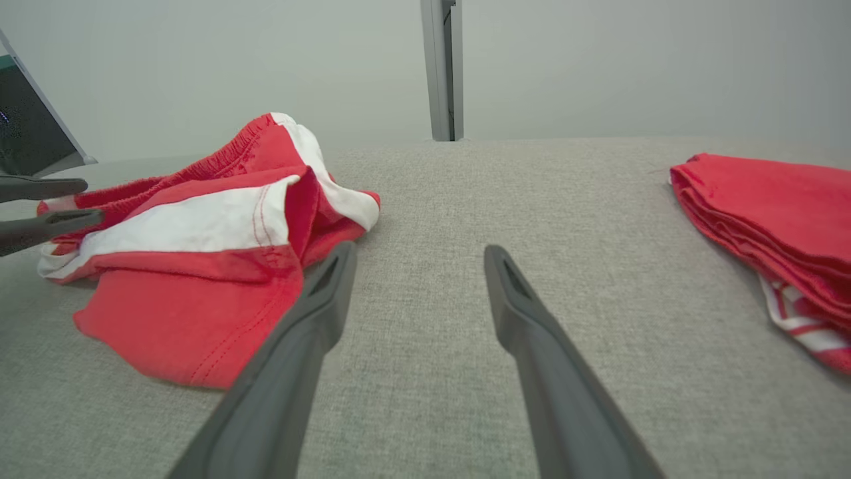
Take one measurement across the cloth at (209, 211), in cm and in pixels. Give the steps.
Real size ≈ 15.1 cm
Edge pixels: (96, 337), (292, 119)
Size in the image = √((292 - 96)² + (337 - 119)²) = 293 px
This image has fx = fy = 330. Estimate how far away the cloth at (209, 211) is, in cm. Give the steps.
Distance = focal length · real size / size in the image = 330 · 15.1 / 293 = 17.0 cm
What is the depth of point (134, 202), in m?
0.221
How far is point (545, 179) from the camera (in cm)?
26.5
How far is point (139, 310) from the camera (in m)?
0.147
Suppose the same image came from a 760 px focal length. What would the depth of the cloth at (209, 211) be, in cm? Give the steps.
Distance = focal length · real size / size in the image = 760 · 15.1 / 293 = 39.2 cm
